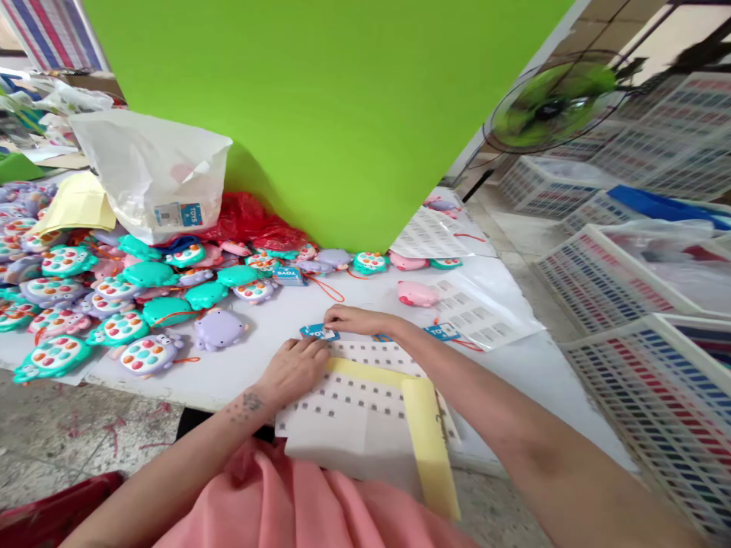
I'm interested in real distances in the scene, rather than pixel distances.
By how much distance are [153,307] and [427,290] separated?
1.861 feet

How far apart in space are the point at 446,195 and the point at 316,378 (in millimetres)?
1044

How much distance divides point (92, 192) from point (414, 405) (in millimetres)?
773

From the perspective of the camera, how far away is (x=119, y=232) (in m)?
0.355

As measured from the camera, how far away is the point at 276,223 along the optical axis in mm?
534

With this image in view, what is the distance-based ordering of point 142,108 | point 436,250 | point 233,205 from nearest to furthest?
1. point 233,205
2. point 436,250
3. point 142,108

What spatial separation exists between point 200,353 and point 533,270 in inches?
93.20

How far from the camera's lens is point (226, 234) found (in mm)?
449

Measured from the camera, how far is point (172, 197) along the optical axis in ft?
1.104

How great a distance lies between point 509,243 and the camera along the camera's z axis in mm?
2408

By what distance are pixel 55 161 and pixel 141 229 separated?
1087mm

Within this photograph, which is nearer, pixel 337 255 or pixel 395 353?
pixel 395 353

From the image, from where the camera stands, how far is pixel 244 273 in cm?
43.4

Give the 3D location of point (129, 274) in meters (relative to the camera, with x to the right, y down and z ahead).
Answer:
(-0.420, 0.001, 0.322)

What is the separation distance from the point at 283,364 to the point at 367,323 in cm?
15.4

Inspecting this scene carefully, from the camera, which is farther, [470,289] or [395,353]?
[470,289]

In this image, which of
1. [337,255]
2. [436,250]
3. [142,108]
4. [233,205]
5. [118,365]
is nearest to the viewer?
[118,365]

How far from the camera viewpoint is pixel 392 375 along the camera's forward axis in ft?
1.421

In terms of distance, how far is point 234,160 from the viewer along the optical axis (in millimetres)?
406

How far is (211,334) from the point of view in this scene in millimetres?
349

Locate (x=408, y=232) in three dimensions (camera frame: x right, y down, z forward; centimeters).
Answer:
(10.7, -15.7, 74.3)

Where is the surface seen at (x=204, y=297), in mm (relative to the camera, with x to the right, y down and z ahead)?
(-303, 61, 387)
